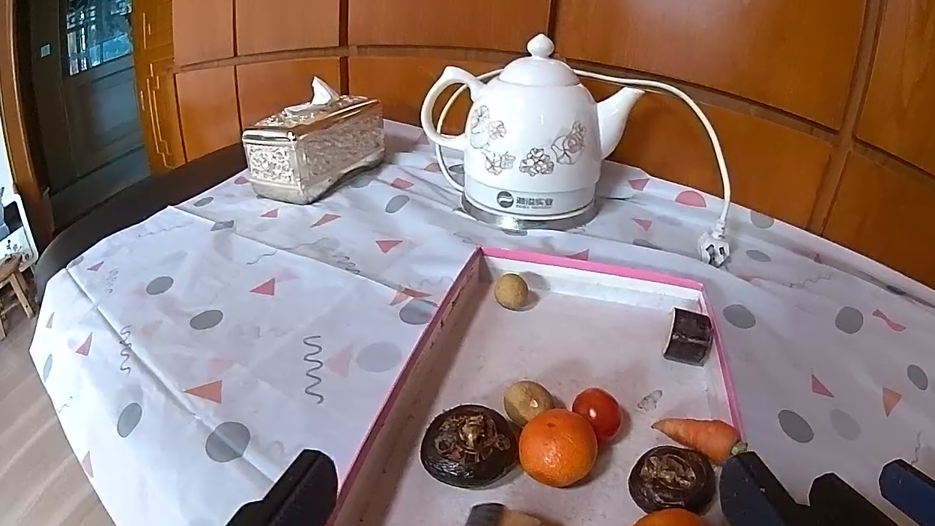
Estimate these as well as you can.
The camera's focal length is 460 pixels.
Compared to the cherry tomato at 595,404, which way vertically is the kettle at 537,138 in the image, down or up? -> up
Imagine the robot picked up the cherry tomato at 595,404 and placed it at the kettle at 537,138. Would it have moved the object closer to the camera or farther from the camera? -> farther
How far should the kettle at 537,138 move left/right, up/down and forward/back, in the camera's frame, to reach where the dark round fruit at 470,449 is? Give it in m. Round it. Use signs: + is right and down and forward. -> (-0.04, 0.23, -0.20)
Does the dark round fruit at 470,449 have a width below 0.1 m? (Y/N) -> Y
